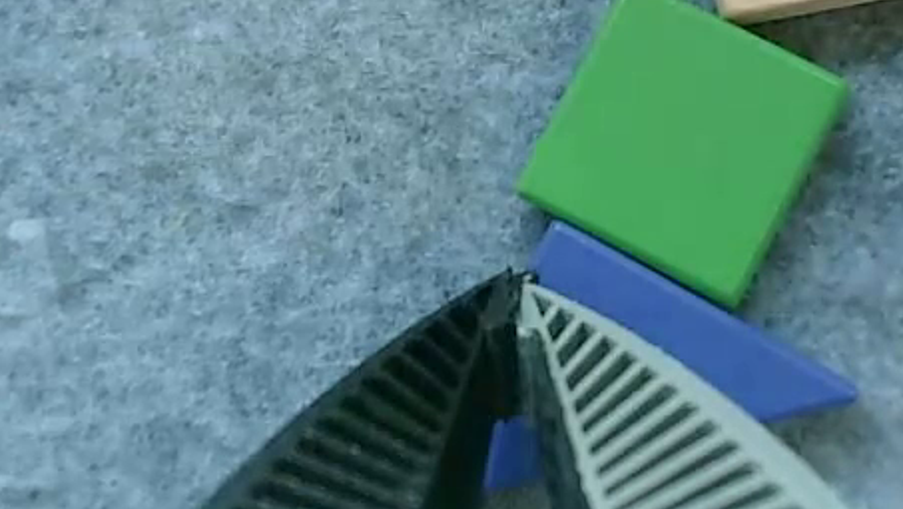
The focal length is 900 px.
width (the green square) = 3.5 centimeters
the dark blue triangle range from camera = 12.1 centimeters
